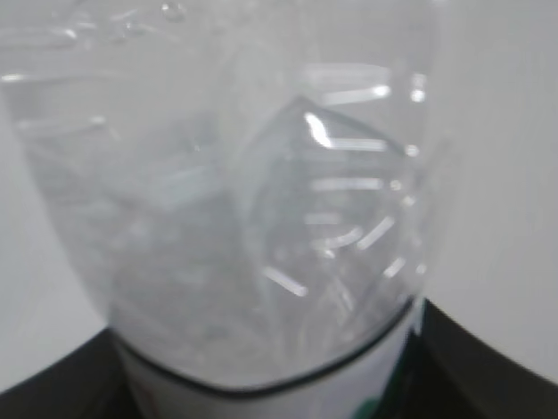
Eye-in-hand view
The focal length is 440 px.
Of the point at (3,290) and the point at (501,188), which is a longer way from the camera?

the point at (501,188)

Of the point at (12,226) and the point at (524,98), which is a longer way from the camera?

the point at (524,98)

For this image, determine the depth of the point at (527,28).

377 millimetres

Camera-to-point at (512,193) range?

343 millimetres

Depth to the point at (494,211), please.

342 millimetres

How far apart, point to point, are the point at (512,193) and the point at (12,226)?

364 millimetres

